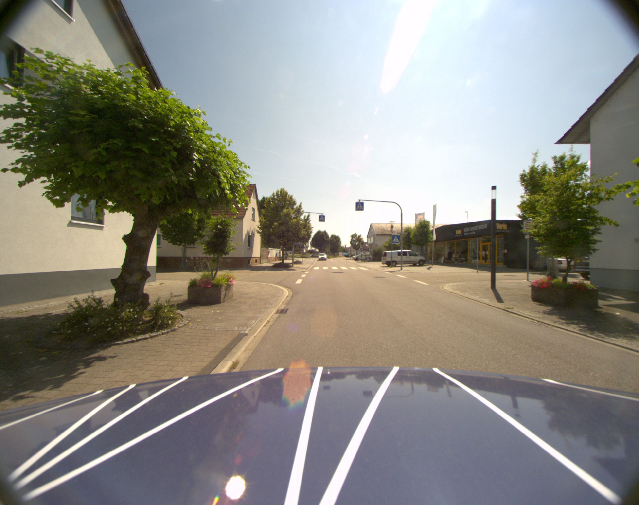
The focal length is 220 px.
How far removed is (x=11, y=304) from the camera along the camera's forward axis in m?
5.15

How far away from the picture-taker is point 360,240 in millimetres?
67095

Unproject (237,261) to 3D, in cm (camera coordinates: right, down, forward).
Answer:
(-755, 54, 2024)

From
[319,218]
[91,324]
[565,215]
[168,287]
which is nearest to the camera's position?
[91,324]

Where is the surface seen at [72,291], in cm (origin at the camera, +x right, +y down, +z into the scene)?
(-710, 105, 642)

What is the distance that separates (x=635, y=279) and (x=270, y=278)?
1584 centimetres

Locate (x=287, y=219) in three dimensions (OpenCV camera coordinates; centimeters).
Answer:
(-313, -333, 2125)

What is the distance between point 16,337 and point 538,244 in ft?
43.1

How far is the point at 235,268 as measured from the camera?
797 inches

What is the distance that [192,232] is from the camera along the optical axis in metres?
17.6

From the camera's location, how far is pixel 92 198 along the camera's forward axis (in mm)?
4015

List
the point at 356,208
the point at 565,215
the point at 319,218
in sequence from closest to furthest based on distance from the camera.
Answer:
1. the point at 565,215
2. the point at 356,208
3. the point at 319,218

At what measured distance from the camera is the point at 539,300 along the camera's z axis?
23.5 feet

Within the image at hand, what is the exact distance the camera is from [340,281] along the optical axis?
13398 mm

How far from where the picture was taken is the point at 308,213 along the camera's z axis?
2645 cm

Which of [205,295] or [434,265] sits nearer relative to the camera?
[205,295]

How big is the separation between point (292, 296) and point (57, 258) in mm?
6832

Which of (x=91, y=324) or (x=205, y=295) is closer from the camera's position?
(x=91, y=324)

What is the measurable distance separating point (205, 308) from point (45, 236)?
4.35 meters

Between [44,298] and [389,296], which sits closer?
[44,298]

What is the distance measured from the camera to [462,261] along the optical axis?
27.2 m

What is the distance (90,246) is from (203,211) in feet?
15.6

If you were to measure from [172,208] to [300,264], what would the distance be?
1018 inches
